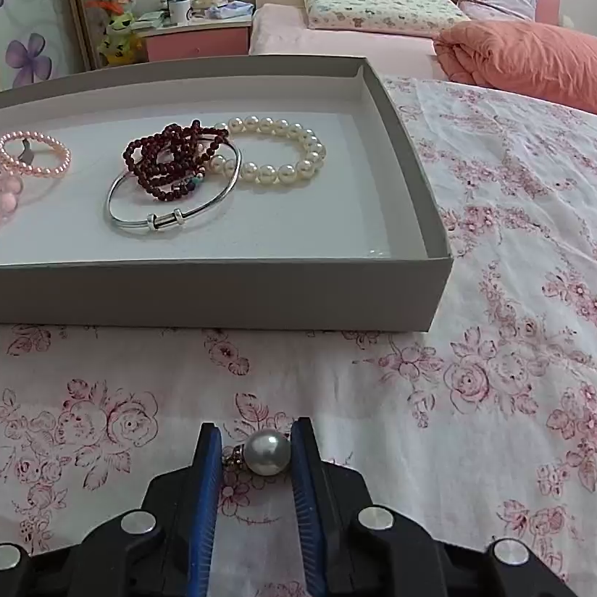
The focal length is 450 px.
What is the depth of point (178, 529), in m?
0.074
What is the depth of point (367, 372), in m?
0.143
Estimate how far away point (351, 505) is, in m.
0.080
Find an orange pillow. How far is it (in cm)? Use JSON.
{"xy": [556, 64], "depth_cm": 74.6}
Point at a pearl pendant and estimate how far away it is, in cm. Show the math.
Position in the image: (266, 453)
Edge pixels: (266, 430), (266, 476)
Size in the image = 476 - 430 = 46 px
True size ≈ 1.3 cm
Distance = focal length × true size / size in the image = 450 × 1.3 / 46 = 12.7 cm
